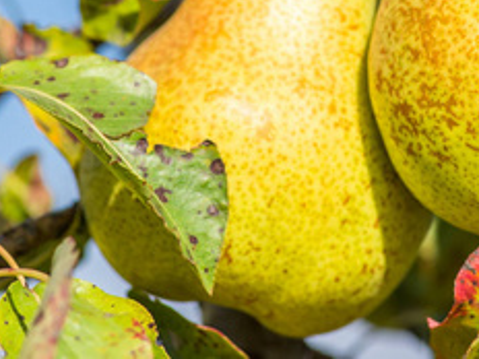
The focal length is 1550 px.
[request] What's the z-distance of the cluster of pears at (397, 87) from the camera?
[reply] 33.9 cm.
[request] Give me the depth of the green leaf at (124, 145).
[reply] 32.1 cm.
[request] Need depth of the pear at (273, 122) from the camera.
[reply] 34.7 cm.
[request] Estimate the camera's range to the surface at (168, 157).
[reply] 32.2 cm.
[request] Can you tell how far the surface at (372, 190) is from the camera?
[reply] 35.8 cm.
